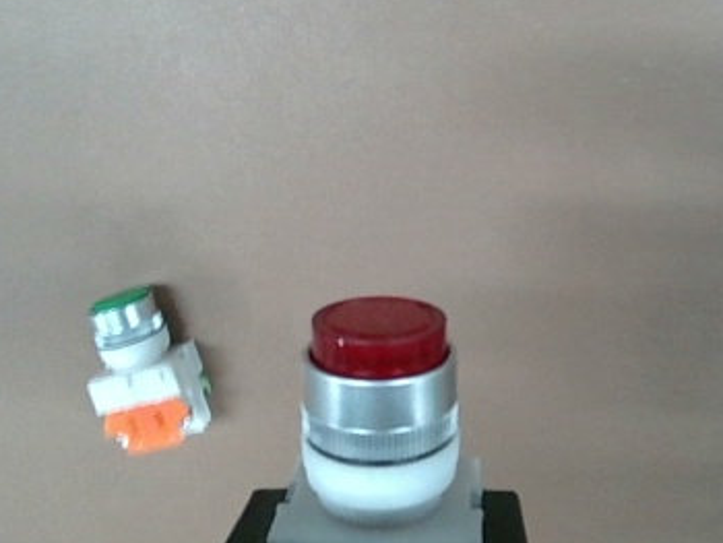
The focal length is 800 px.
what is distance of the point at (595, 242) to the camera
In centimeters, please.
32 cm
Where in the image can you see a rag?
The camera can't see the rag from here.
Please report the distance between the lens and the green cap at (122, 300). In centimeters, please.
33 cm
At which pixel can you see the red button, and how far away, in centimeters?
(381, 405), 13 cm
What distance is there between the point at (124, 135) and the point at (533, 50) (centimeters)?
17 cm
